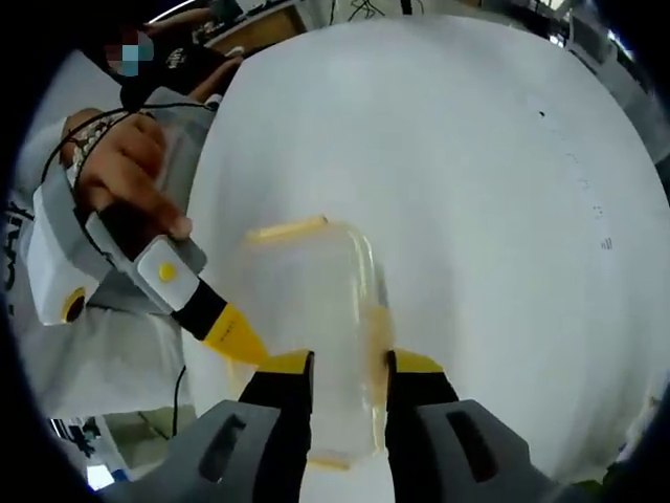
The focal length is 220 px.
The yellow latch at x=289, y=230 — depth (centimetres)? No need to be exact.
It's 23 cm away.

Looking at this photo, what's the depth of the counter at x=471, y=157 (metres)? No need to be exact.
Somewhere near 0.20 m.

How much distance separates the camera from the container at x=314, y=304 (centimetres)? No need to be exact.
It's 21 cm away.

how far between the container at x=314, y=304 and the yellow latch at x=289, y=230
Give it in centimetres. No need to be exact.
Around 8 cm.

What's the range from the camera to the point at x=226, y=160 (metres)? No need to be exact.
It's about 0.30 m away.

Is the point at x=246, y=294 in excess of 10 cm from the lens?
Yes

